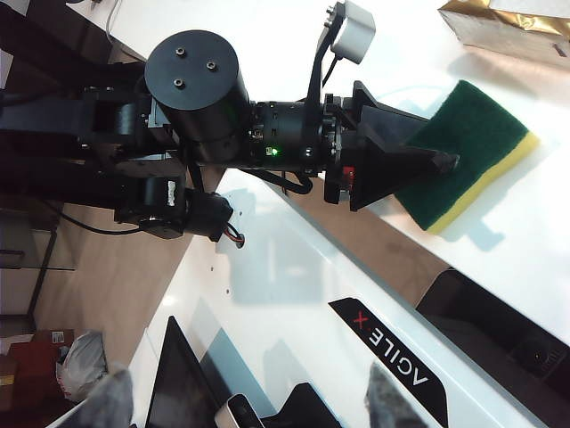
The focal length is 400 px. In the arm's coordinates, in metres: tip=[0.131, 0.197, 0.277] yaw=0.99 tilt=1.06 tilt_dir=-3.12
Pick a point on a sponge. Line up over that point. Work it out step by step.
Sponge: at (472, 151)
Going straight down, the gripper lands at: (558, 343)
Error right in the image ~ -0.030 m
Error up in the image ~ 0.136 m
Image right, in the arm's axes = (cos(yaw), sin(yaw)) = (cos(0.99), sin(0.99)) = (0.549, 0.836)
Image up, in the arm's axes = (-sin(yaw), cos(yaw)) = (-0.836, 0.549)
Move = error right * image right + error up * image up = -0.030 * (0.549, 0.836) + 0.136 * (-0.836, 0.549) = (-0.130, 0.050) m
Target = tip + move = (0.131, 0.197) + (-0.130, 0.050) = (0.001, 0.247) m
Distance to move = sqrt((-0.130)**2 + 0.050**2) = 0.139 m
Already lined up (within 0.02 m)? 0.139 >= 0.02, so no
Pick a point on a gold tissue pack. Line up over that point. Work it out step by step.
Gold tissue pack: at (508, 27)
Going straight down, the gripper lands at: (558, 343)
Error right in the image ~ 0.011 m, ignoring height (the point only appears left of the landing spot because of the viewpoint)
Error up in the image ~ 0.205 m
Image right, in the arm's axes = (cos(yaw), sin(yaw)) = (cos(0.99), sin(0.99)) = (0.549, 0.836)
Image up, in the arm's axes = (-sin(yaw), cos(yaw)) = (-0.836, 0.549)
Move = error right * image right + error up * image up = 0.011 * (0.549, 0.836) + 0.205 * (-0.836, 0.549) = (-0.165, 0.122) m
Target = tip + move = (0.131, 0.197) + (-0.165, 0.122) = (-0.034, 0.319) m
Distance to move = sqrt((-0.165)**2 + 0.122**2) = 0.205 m
Already lined up (within 0.02 m)? 0.205 >= 0.02, so no
